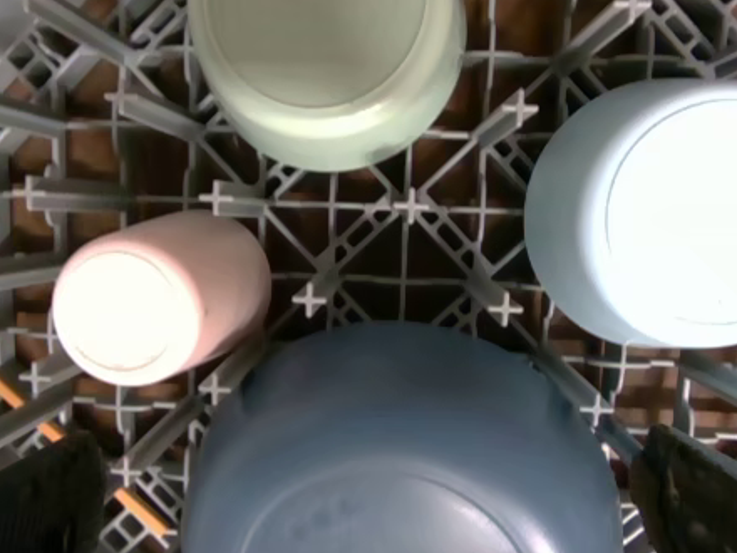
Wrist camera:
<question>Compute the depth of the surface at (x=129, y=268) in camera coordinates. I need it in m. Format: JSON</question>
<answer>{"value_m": 0.193}</answer>
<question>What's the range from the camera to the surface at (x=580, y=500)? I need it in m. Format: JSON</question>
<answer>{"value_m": 0.204}</answer>
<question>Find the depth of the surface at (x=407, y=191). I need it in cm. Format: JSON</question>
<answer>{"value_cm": 28.1}</answer>
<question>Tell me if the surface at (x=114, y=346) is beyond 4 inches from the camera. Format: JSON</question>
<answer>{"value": true}</answer>
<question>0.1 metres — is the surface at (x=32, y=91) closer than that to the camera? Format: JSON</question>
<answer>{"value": false}</answer>
